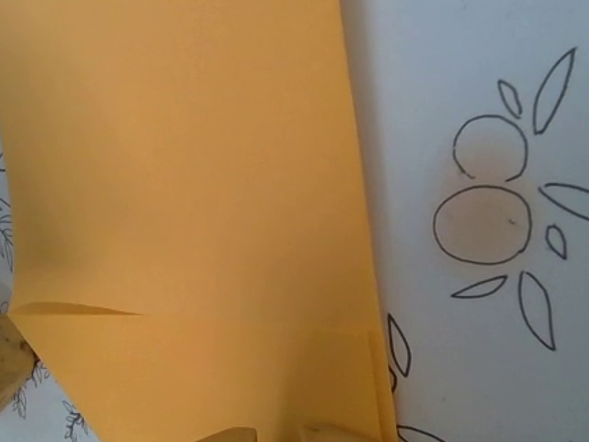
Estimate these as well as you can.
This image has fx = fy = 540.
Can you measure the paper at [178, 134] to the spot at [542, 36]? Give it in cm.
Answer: 6.0
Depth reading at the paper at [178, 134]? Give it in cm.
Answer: 9.8
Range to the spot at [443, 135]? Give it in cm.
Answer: 7.6
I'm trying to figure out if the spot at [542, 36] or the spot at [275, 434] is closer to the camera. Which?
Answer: spot at [542, 36]
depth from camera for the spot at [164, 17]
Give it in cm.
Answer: 9.7
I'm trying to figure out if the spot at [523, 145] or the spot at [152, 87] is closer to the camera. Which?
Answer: spot at [523, 145]
